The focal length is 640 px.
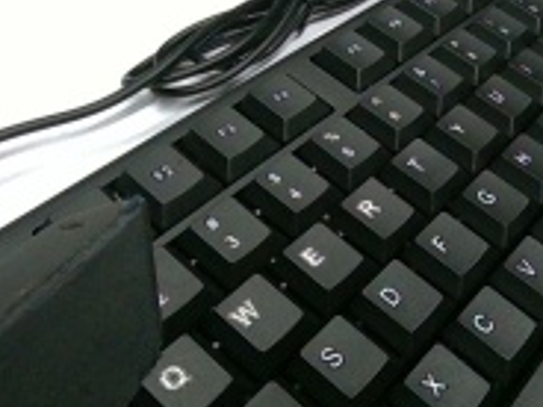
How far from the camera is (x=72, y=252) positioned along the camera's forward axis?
0.255 ft

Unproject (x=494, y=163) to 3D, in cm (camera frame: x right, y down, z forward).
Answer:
(5.9, -1.1, 16.4)

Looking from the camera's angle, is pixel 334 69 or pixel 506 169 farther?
pixel 334 69

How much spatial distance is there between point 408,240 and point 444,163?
0.02 metres

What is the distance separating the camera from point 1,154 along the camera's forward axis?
0.19m

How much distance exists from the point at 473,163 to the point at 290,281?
5.9 cm

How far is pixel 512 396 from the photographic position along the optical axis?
0.13m

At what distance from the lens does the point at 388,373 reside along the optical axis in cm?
13.0

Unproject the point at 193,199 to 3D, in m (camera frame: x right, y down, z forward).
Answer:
(-0.017, -0.001, 0.156)

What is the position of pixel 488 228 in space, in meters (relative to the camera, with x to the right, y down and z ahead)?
(0.053, 0.006, 0.151)

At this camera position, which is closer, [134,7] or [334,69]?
[334,69]

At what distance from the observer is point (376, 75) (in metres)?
0.18

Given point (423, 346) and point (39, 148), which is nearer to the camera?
point (423, 346)

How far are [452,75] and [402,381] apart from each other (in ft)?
0.31

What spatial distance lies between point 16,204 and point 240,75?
0.07 meters

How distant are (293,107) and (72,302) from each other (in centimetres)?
10.6

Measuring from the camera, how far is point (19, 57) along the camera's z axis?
21.5 centimetres

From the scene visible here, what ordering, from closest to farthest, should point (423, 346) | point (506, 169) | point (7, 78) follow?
point (423, 346), point (506, 169), point (7, 78)

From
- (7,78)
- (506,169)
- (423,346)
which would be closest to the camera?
(423,346)

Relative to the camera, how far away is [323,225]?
149mm

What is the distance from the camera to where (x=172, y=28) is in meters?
0.22

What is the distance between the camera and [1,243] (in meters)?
0.14

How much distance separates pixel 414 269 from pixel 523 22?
10.4 centimetres
